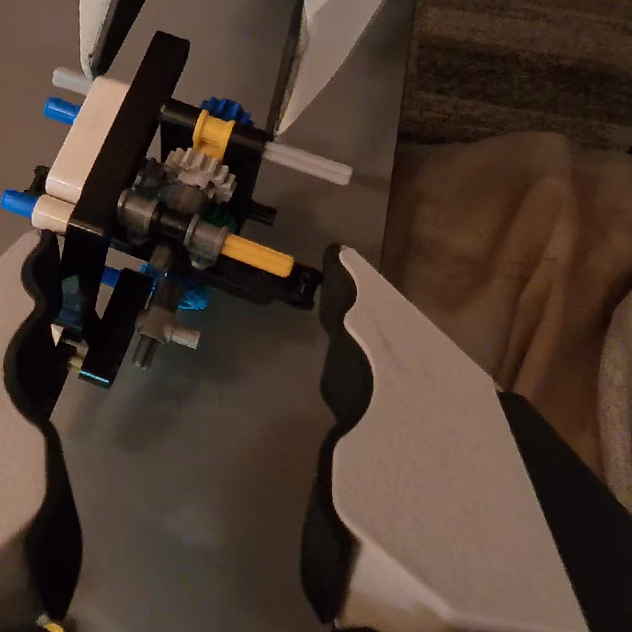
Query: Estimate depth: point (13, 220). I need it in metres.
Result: 0.195 m or so.
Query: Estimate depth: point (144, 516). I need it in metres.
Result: 0.162 m or so.
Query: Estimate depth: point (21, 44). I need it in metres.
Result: 0.232 m or so.
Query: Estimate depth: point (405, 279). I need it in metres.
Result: 0.264 m or so.
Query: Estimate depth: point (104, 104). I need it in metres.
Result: 0.135 m or so.
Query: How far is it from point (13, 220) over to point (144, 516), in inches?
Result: ~4.1 in
